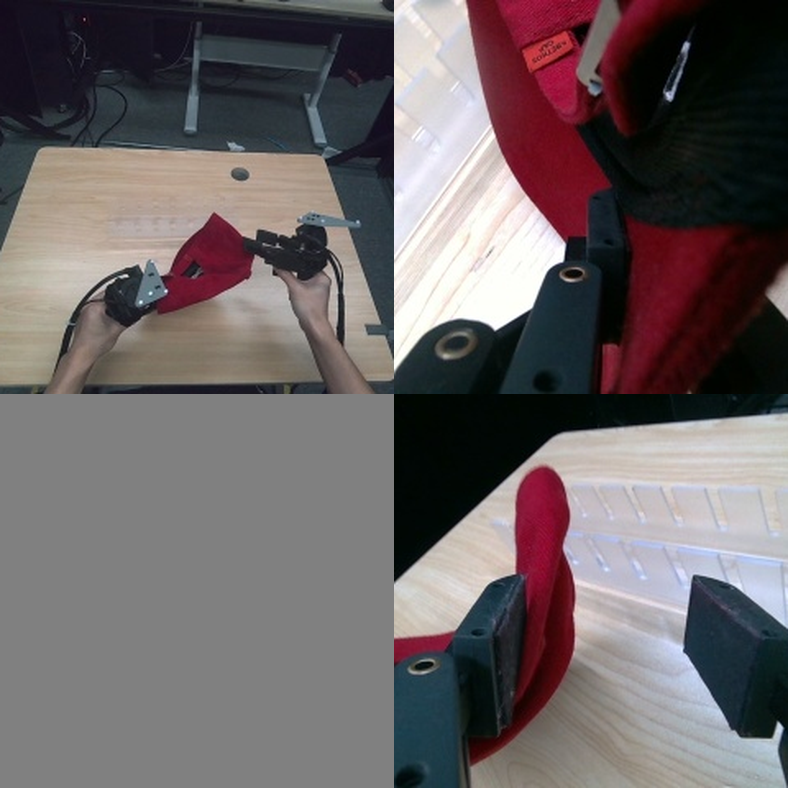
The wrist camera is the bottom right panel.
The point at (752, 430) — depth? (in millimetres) about 415 millimetres
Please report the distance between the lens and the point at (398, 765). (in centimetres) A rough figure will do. about 5 centimetres
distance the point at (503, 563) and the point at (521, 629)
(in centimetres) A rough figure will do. about 36 centimetres
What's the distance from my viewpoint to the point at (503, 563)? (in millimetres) about 440 millimetres
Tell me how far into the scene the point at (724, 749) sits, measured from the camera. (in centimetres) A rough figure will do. about 21 centimetres
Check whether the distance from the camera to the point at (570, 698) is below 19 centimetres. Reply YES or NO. NO
